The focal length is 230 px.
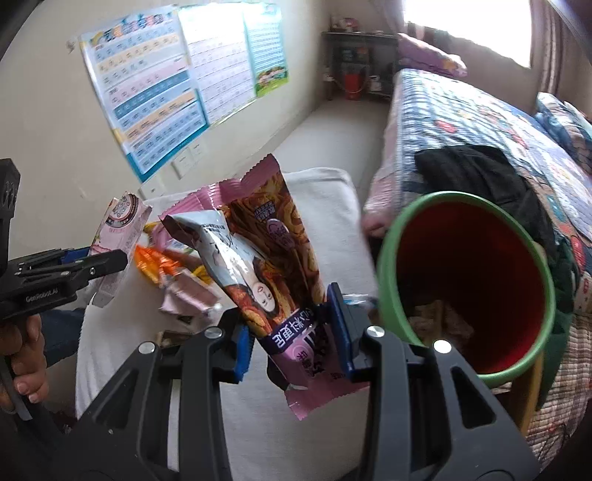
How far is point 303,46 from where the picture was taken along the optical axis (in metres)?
1.29

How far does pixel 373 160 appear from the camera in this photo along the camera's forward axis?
124.9 cm

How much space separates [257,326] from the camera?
0.09 metres

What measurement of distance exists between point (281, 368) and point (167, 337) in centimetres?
23.7

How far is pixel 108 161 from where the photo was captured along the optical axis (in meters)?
0.51

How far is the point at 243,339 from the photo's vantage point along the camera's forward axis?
0.260ft

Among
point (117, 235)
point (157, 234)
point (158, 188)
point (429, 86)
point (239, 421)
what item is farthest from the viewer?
point (429, 86)

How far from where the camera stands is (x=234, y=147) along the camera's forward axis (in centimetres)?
106.7

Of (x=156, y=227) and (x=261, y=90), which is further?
(x=261, y=90)

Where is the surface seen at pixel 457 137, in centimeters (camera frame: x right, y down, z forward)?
(45.7, -26.5, 47.7)

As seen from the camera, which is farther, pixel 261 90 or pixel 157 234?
pixel 261 90

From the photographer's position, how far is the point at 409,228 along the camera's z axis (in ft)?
0.83

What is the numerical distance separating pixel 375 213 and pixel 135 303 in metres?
0.44

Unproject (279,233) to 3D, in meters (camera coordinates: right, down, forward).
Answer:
(-0.007, 0.001, 0.111)

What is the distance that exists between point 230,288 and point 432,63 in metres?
2.10

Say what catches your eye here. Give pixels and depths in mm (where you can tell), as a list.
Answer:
- patterned quilt [481, 122]
- black garment [474, 174]: 294 mm
- pink-and-brown snack wrapper [270, 259]: 107 mm

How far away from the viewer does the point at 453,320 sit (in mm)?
313

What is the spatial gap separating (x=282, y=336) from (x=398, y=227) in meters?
0.19
